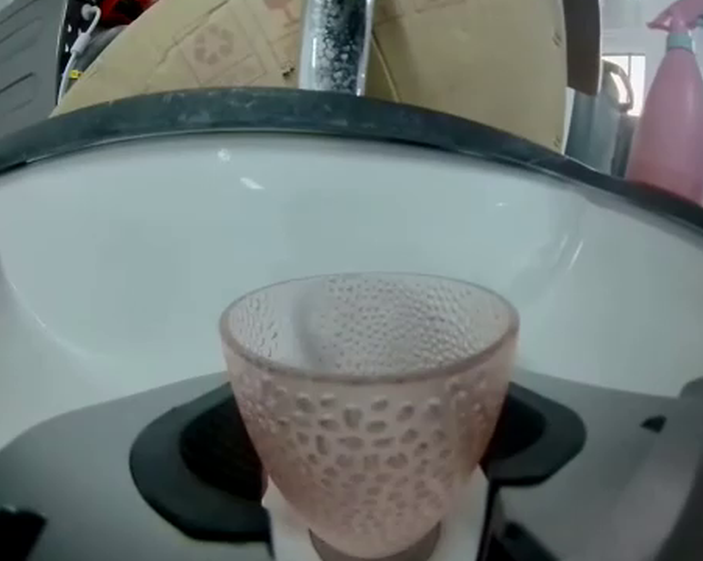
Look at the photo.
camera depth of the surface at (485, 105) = 6.8 in
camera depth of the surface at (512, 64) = 5.7 in
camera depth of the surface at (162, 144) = 2.7 in
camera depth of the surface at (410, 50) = 5.3 in
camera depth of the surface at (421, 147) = 3.7 in
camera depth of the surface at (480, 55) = 5.5 in
